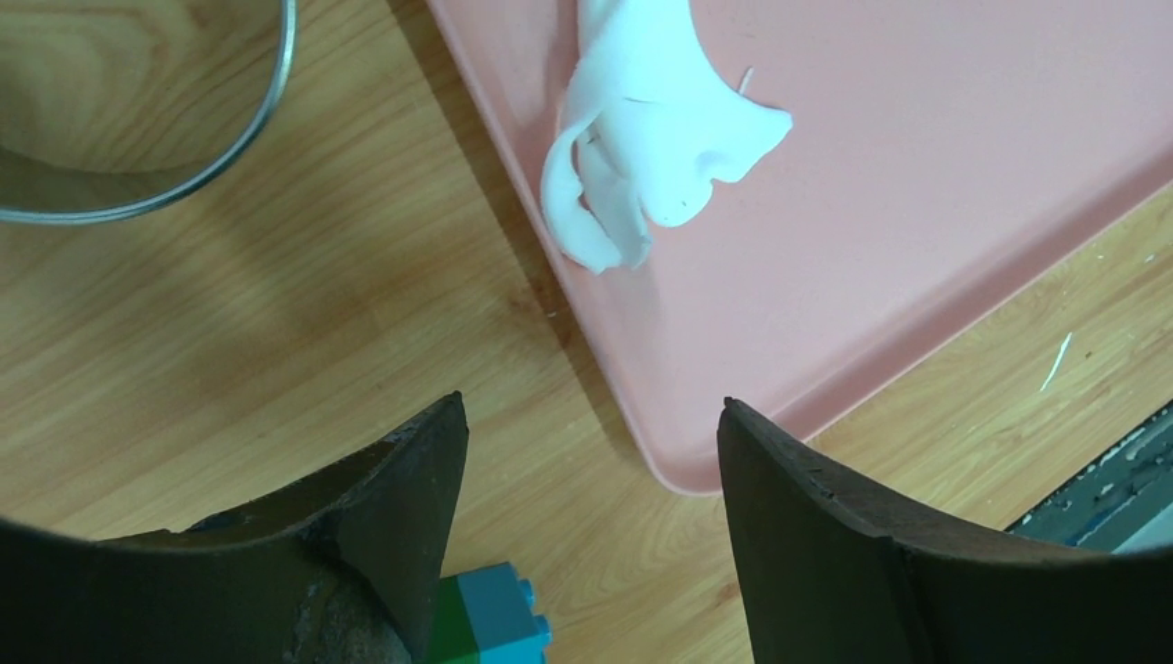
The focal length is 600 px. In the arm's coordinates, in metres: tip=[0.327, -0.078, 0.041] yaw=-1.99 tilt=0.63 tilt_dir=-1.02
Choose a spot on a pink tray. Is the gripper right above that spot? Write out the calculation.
Pink tray: at (980, 141)
Going straight down, the gripper lands at: (547, 356)
Gap right in the image ≈ 0.168 m
Gap up in the image ≈ 0.060 m
Image right, in the arm's axes = (cos(yaw), sin(yaw)) = (cos(-1.99), sin(-1.99)) = (-0.407, -0.913)
Image up, in the arm's axes = (-sin(yaw), cos(yaw)) = (0.913, -0.407)
Move = gap right * image right + gap up * image up = 0.168 * (-0.407, -0.913) + 0.060 * (0.913, -0.407) = (-0.014, -0.178) m
New position = tip + move = (0.327, -0.078) + (-0.014, -0.178) = (0.313, -0.256) m
Length of the move = sqrt((-0.014)^2 + (-0.178)^2) = 0.179 m
Lined up (within 0.02 m)? 0.179 >= 0.02, so no
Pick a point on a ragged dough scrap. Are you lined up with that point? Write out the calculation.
Ragged dough scrap: at (666, 132)
Going straight down, the gripper lands at: (547, 356)
Gap right in the image ≈ 0.031 m
Gap up in the image ≈ 0.064 m
Image right, in the arm's axes = (cos(yaw), sin(yaw)) = (cos(-1.99), sin(-1.99)) = (-0.407, -0.913)
Image up, in the arm's axes = (-sin(yaw), cos(yaw)) = (0.913, -0.407)
Move = gap right * image right + gap up * image up = 0.031 * (-0.407, -0.913) + 0.064 * (0.913, -0.407) = (0.046, -0.054) m
New position = tip + move = (0.327, -0.078) + (0.046, -0.054) = (0.373, -0.132) m
Length of the move = sqrt(0.046^2 + (-0.054)^2) = 0.071 m
Lined up (within 0.02 m)? 0.071 >= 0.02, so no
